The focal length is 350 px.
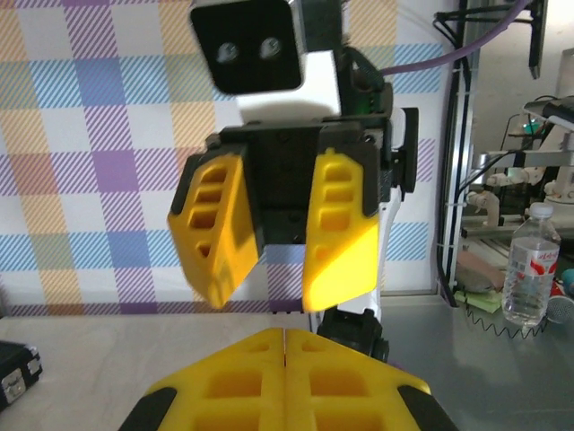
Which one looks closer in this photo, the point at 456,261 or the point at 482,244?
the point at 456,261

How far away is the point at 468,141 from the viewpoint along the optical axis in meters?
0.670

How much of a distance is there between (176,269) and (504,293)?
2.240 ft

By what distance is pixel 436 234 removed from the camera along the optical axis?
75.4 cm

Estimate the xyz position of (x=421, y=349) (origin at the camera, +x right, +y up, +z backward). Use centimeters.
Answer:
(24.0, -22.9, -60.3)

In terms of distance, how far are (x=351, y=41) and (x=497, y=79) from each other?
3.461 metres

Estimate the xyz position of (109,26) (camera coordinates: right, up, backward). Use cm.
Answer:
(-32.2, 35.5, -65.2)

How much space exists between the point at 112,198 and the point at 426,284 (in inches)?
28.24

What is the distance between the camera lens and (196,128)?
2.321 ft

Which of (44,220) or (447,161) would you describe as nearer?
(447,161)

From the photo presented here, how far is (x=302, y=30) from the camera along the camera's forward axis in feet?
0.471

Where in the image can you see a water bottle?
[531,264]

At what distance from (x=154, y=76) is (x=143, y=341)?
505 mm

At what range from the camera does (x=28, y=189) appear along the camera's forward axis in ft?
2.459

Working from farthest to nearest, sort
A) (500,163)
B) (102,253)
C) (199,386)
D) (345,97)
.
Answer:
(102,253), (500,163), (345,97), (199,386)

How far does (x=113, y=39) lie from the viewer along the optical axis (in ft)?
2.160

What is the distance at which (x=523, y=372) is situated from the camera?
0.539m

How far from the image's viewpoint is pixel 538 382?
0.520 metres
